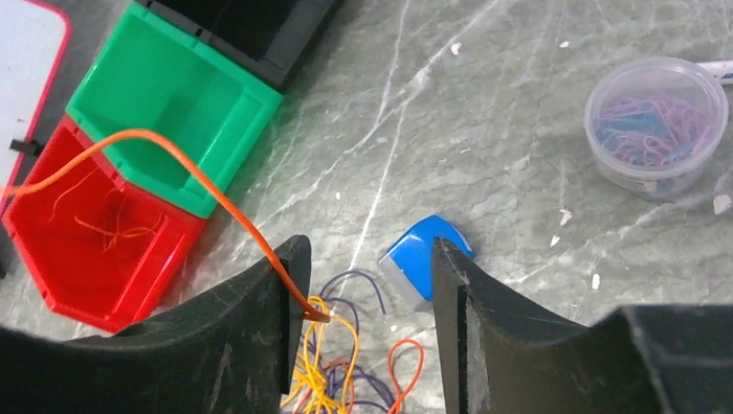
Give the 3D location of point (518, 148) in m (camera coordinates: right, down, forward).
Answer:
(0.099, -0.038, 0.289)

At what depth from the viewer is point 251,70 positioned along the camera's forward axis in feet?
1.17

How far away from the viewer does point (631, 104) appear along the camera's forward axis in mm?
217

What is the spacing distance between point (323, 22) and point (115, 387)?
0.35m

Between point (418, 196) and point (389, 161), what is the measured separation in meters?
0.04

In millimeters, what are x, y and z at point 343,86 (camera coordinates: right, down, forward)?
(-18, -100, 374)

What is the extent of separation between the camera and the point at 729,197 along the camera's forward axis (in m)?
0.23

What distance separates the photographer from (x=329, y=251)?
344 mm

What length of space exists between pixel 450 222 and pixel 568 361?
25.9 cm

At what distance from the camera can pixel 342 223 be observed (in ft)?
1.13

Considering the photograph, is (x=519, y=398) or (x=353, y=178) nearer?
(x=519, y=398)

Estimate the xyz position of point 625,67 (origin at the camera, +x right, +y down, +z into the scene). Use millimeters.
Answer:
(129, -70, 217)

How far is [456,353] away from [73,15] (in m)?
0.77

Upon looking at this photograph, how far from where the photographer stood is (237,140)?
0.37 metres

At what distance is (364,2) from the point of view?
384mm

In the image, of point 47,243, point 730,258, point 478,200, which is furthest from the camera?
point 47,243

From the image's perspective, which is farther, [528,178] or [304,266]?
[528,178]

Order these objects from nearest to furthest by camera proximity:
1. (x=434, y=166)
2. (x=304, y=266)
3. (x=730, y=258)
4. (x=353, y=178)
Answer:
1. (x=304, y=266)
2. (x=730, y=258)
3. (x=434, y=166)
4. (x=353, y=178)

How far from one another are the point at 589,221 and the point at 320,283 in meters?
0.19

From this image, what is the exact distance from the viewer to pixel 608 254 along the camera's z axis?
0.819 ft

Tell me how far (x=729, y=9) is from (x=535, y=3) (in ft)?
0.37

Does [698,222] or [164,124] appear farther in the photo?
[164,124]

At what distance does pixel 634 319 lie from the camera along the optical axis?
35 mm
